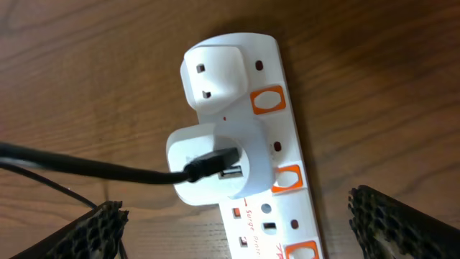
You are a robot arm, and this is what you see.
Along the gripper's pointing direction, would the white adapter at (240, 182) lie beyond a 7 centimetres advance?
A) Yes B) No
Answer: B)
